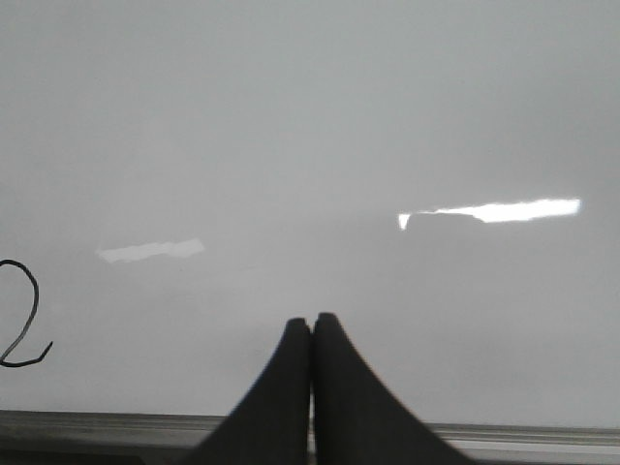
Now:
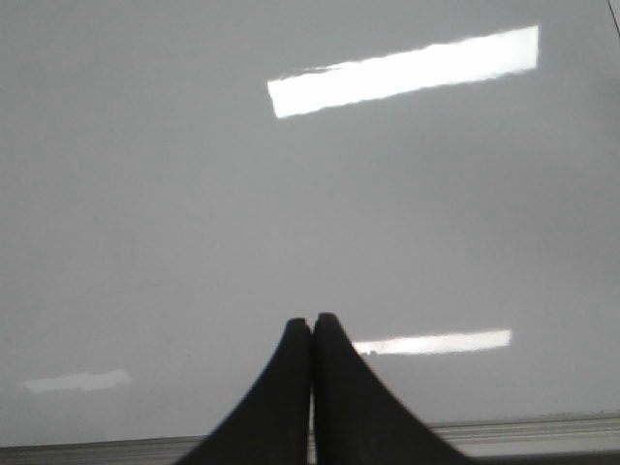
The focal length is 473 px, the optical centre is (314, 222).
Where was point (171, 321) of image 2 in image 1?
[263, 308]
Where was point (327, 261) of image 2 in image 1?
[431, 252]
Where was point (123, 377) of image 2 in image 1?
[221, 359]
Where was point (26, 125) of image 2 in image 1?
[82, 87]
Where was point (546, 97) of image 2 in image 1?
out of view
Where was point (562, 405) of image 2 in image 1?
out of view
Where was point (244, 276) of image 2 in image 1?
[336, 265]
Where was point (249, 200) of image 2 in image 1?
[337, 178]
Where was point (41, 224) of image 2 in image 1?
[117, 201]
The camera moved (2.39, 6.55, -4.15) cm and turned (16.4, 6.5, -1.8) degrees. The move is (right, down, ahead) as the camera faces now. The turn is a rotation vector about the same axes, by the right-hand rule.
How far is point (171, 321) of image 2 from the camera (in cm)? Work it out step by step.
Same point in image 1: (263, 308)
Lens distortion: small
Without the rotation = (263, 308) rotated by (-16.4, -6.5, 1.8) degrees = (194, 461)
Parallax in y = 461 − 321 = 140 px
Pixels from centre = 461 − 222 = 239 px
Depth = (focal length × move down − pixels from centre × move ahead) ÷ parallax = (473 × 6.55 − 239 × (-4.15)) ÷ 140 = (3098.15 − (-991.85)) ÷ 140 = 4090 ÷ 140 = 29.2 cm
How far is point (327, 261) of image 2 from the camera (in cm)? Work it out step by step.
Same point in image 1: (431, 252)
Lens distortion: small
Without the rotation = (431, 252) rotated by (-16.4, -6.5, 1.8) degrees = (377, 395)
Parallax in y = 395 − 261 = 134 px
Pixels from centre = 395 − 222 = 173 px
Depth = (focal length × move down − pixels from centre × move ahead) ÷ parallax = (473 × 6.55 − 173 × (-4.15)) ÷ 134 = (3098.15 − (-717.95)) ÷ 134 = 3816.1 ÷ 134 = 28.5 cm
